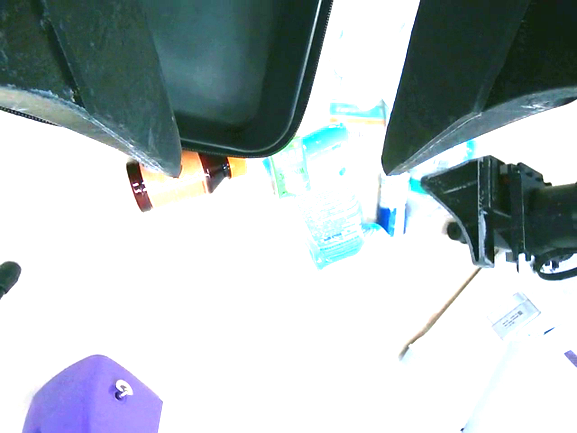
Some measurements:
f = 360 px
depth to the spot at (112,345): 14.3 inches.
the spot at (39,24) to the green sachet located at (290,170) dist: 11.5 inches.
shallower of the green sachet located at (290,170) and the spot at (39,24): The spot at (39,24).
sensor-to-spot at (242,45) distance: 12.2 inches.
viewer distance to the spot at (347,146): 14.5 inches.
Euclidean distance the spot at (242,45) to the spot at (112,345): 12.7 inches.
